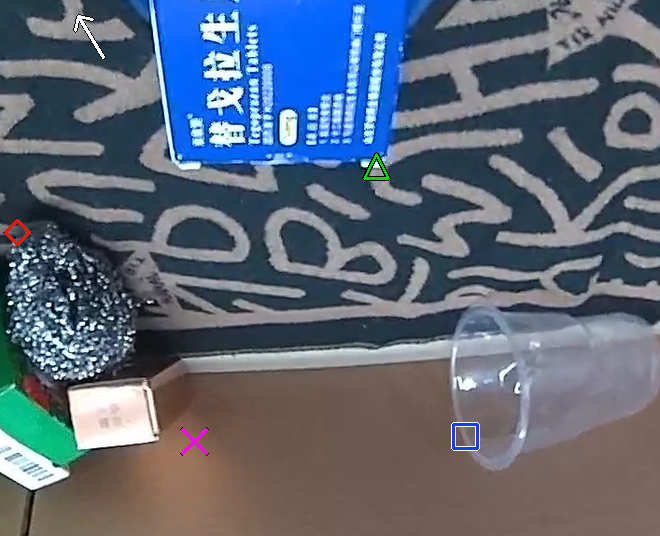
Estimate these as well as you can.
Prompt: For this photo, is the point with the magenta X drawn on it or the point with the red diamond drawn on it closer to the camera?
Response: point with the red diamond drawn on it

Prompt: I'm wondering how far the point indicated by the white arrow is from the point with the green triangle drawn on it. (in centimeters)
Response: 9.9

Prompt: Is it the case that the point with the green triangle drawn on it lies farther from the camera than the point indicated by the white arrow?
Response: Yes.

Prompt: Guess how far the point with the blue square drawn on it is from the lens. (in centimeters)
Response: 29.4

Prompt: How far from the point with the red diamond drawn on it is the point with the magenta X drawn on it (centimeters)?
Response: 13.1

